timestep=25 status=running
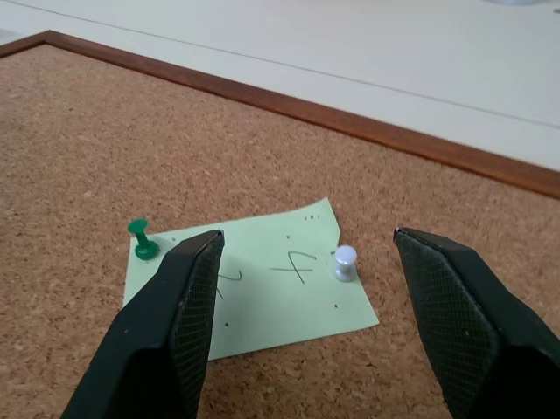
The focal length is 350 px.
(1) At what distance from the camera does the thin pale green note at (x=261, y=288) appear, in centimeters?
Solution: 11.0
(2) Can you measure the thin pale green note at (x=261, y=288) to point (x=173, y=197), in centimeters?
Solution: 5.7
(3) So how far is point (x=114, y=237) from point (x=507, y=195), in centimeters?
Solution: 15.6
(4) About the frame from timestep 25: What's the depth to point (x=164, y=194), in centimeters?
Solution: 14.1
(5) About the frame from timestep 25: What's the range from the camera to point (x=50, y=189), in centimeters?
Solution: 14.4
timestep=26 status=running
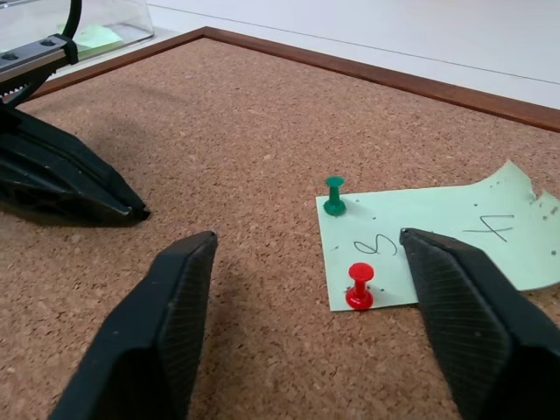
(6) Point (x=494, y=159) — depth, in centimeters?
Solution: 14.3
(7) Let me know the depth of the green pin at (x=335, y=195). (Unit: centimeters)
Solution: 12.3
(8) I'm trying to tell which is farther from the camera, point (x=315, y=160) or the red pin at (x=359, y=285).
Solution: point (x=315, y=160)
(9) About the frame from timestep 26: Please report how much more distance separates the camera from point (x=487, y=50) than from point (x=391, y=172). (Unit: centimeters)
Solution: 10.8
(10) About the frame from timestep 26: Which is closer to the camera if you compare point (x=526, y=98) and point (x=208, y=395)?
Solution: point (x=208, y=395)
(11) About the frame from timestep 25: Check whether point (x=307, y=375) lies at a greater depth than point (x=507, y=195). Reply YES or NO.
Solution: NO.
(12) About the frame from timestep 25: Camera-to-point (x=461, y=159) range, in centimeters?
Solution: 15.3
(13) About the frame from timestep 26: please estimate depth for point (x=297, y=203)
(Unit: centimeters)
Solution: 13.2
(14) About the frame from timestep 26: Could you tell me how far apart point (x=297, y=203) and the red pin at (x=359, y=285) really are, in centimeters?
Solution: 4.7
